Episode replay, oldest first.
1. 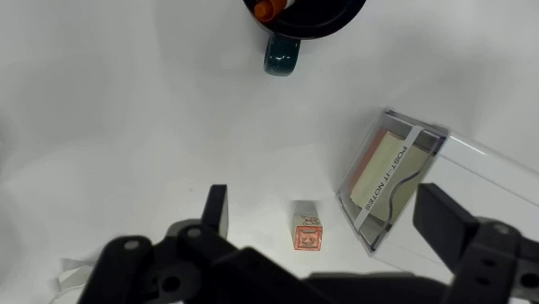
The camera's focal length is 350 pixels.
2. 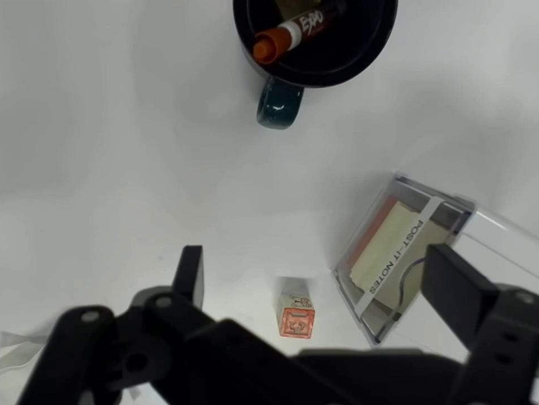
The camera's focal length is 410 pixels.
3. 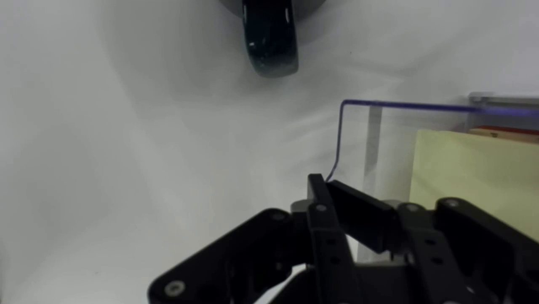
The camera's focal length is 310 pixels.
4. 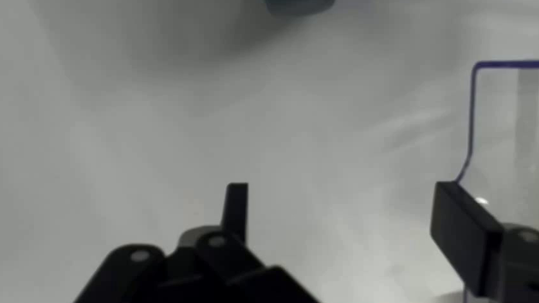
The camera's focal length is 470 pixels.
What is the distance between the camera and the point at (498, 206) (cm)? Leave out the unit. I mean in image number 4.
22.5
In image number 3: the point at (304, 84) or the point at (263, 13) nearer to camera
point at (263, 13)
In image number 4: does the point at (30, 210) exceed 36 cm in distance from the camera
No
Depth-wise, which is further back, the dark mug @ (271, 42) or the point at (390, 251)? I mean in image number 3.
dark mug @ (271, 42)
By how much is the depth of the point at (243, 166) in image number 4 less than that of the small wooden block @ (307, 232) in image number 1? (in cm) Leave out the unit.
16.2
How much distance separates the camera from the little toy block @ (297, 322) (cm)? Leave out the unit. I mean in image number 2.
38.8
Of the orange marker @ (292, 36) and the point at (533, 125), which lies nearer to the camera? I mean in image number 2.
orange marker @ (292, 36)
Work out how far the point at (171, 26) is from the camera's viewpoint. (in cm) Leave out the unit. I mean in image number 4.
21.8
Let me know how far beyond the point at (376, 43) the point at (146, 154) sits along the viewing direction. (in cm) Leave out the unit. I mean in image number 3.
3.3
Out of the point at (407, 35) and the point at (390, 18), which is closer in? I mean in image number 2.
point at (390, 18)
